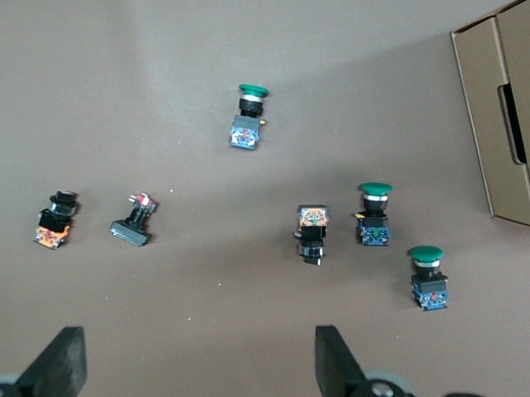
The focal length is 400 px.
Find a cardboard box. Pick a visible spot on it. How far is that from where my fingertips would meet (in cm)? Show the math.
Where the fingertips would meet: pixel (198, 338), depth ≈ 16.4 cm
Cardboard box: pixel (501, 48), depth ≈ 40.8 cm
Ahead = object depth - fingertip depth = 40.8 - 16.4 = 24.4 cm
Right of the fingertips ≈ 30.0 cm
Down from the fingertips ≈ -21.3 cm
Total distance = √(ahead² + right² + down²) = √(24.4² + 30.0² + (-21.3)²) = 44.1 cm
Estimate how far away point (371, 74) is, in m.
0.499
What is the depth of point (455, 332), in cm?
53.5
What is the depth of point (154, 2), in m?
0.505
